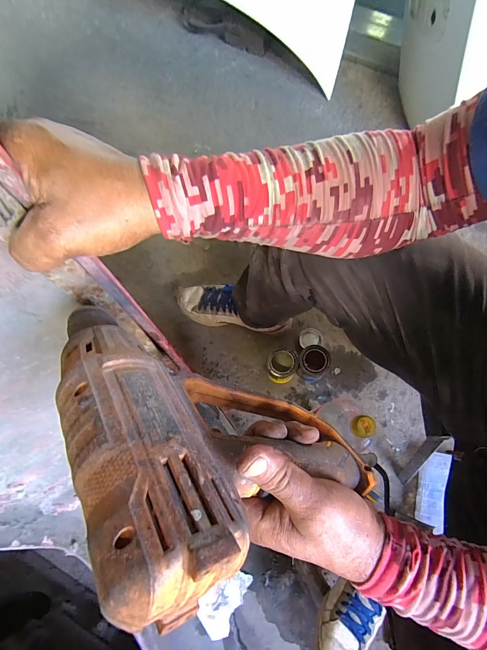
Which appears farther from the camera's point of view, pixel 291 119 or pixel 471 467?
pixel 291 119

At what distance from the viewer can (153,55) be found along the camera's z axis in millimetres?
1215

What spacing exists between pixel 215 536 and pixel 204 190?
0.670 feet

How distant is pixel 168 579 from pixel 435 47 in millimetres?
1146

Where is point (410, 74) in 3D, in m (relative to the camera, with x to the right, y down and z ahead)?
(0.482, -0.683, 0.935)

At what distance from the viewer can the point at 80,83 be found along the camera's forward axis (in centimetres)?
116.2

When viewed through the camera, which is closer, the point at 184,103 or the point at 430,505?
the point at 430,505

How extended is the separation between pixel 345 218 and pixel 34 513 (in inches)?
23.06

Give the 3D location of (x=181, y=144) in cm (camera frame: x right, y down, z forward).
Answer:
(-16.4, -50.5, 102.0)

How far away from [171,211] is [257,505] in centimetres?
20.1

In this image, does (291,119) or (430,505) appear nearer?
(430,505)

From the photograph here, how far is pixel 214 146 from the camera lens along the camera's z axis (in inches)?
40.17

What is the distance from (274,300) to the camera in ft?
1.67

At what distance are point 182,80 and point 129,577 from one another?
1339 mm

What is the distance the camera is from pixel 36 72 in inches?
46.81

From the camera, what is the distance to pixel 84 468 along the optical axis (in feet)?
0.51

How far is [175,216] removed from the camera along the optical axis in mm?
223

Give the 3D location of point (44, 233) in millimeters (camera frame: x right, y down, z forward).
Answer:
(-113, -49, 205)

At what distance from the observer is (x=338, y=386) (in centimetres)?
72.6

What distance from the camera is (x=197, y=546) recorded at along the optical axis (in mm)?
114

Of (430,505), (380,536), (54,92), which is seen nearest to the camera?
(380,536)

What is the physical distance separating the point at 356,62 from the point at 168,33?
639 millimetres

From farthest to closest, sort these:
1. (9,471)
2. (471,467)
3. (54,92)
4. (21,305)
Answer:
(54,92) → (9,471) → (471,467) → (21,305)
